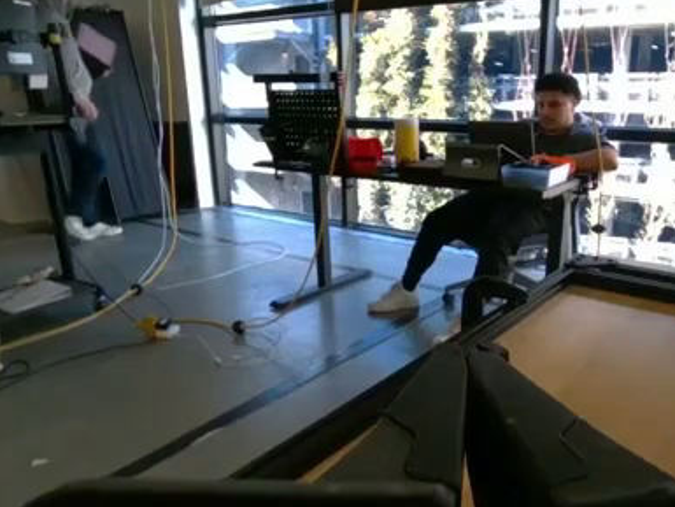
farther object (point column 621, row 35 | point column 348, row 221)	Point column 348, row 221.
measured depth of point column 42, row 307	10 ft.
point column 348, row 221 distance from point column 42, row 307	7 ft.
point column 619, row 146 vs point column 495, row 409 closest	Point column 495, row 409.
camera range gap point column 674, row 107 over point column 668, row 362	8 ft.
